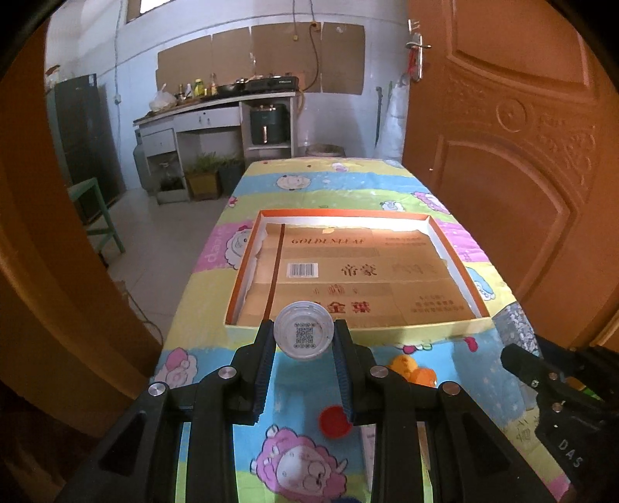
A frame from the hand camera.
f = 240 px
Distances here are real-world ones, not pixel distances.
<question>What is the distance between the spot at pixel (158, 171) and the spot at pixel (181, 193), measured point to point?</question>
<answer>30.1 centimetres</answer>
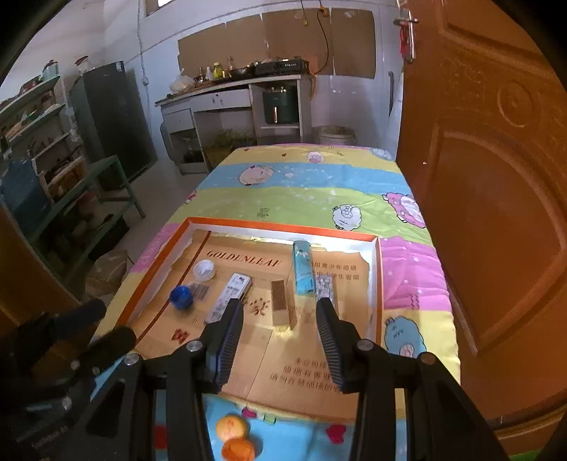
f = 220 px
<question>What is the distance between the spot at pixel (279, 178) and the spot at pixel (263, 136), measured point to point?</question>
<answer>121.2 centimetres</answer>
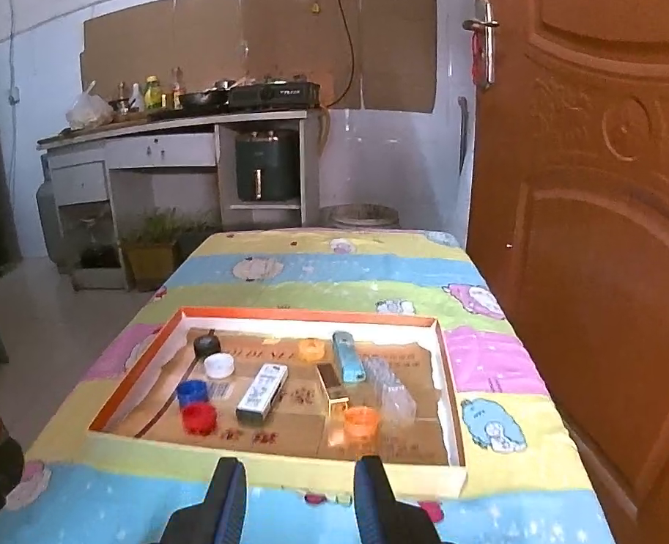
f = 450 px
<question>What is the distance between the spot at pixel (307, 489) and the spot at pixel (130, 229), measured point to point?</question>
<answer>188.3 centimetres</answer>
